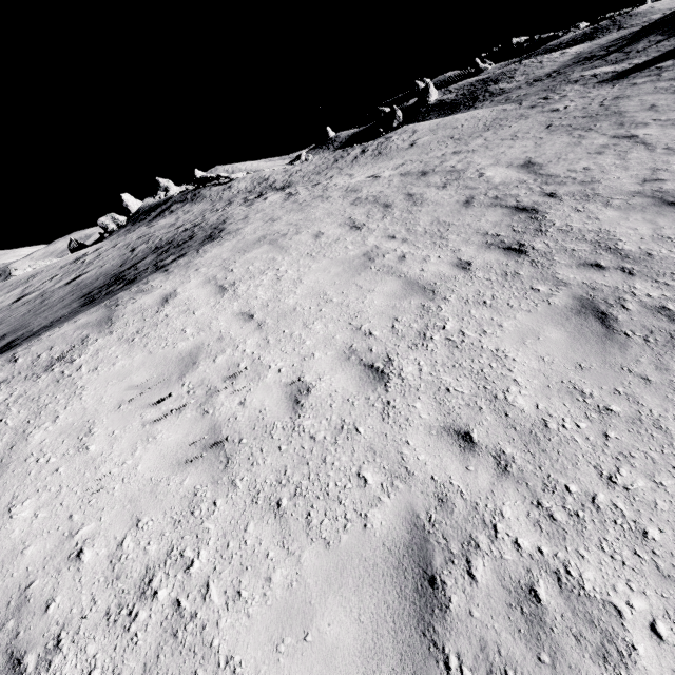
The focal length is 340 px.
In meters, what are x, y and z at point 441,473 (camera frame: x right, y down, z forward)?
(1.00, 1.31, 3.26)

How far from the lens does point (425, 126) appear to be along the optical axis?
26734 millimetres

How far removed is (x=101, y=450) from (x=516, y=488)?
180 inches

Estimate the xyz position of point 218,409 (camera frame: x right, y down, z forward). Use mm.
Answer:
(-1561, 951, 4441)

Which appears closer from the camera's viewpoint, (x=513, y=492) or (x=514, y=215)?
(x=513, y=492)

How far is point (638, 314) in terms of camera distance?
14.5 feet

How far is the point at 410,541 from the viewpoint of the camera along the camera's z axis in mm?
2850

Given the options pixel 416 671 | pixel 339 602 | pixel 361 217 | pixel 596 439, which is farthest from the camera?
pixel 361 217

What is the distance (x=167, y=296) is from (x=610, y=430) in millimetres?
7484

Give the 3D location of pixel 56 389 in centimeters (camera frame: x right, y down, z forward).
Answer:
(-418, 78, 502)

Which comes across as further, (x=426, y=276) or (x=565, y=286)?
(x=426, y=276)

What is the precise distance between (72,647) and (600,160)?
1369 centimetres

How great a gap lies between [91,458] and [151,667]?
238 centimetres

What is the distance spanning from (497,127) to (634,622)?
73.3 feet

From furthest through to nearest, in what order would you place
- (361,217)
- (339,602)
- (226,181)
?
(226,181)
(361,217)
(339,602)

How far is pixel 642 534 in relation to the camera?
105 inches

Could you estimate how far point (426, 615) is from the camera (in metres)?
2.47

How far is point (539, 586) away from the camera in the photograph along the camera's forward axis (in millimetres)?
2502

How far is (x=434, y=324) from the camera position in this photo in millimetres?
5086

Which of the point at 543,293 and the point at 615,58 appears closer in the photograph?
the point at 543,293

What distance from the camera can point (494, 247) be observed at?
6781 millimetres

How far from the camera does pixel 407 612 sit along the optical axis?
2498mm

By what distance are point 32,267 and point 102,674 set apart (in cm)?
2956
